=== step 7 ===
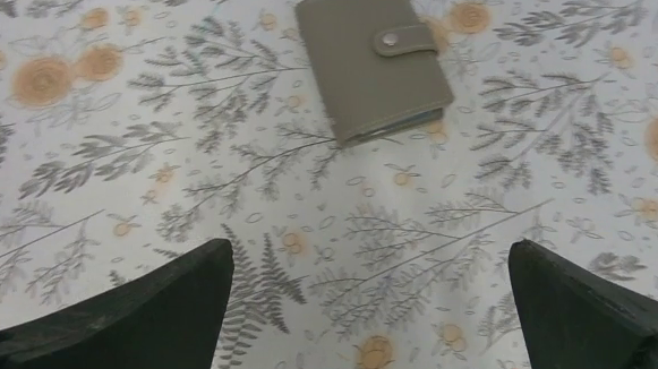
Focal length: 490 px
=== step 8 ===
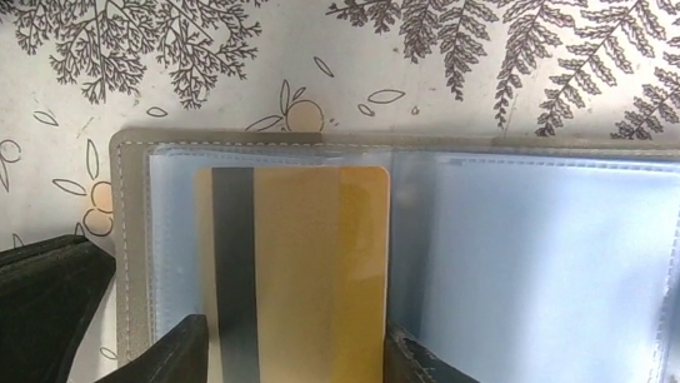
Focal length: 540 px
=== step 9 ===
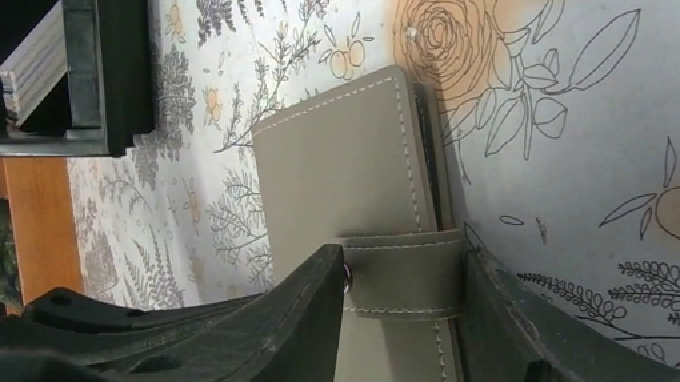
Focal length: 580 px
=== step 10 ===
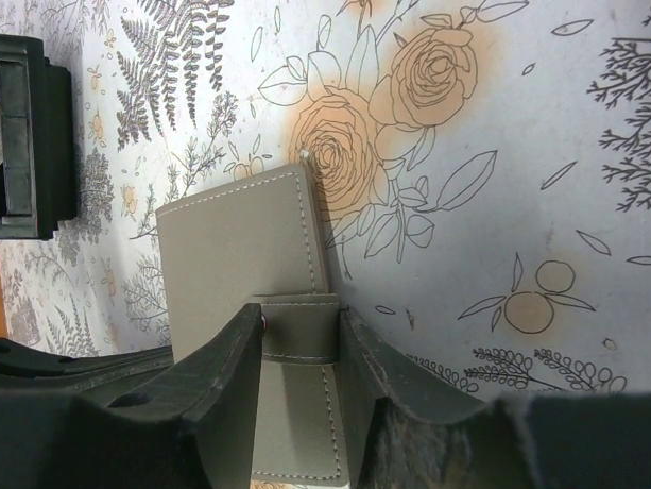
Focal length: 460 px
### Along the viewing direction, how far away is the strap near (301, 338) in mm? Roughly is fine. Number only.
144

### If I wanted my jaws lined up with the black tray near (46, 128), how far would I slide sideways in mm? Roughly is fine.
left by 160

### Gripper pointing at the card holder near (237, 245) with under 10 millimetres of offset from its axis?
no

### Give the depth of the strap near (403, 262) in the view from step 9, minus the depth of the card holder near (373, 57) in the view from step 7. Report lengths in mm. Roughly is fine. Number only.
-170

